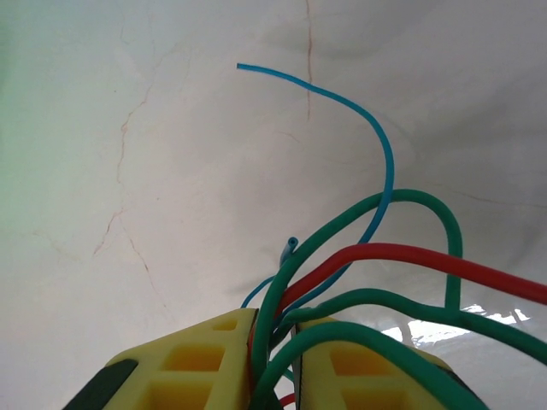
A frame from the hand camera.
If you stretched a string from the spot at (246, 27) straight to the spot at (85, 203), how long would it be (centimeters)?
About 14.0 centimeters
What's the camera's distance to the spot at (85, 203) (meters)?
About 0.200 meters
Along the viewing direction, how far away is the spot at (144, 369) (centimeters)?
About 6.1 centimeters
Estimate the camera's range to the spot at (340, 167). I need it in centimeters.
About 12.6 centimeters
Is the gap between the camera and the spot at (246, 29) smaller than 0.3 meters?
Yes
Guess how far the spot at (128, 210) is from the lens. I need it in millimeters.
About 183 millimeters
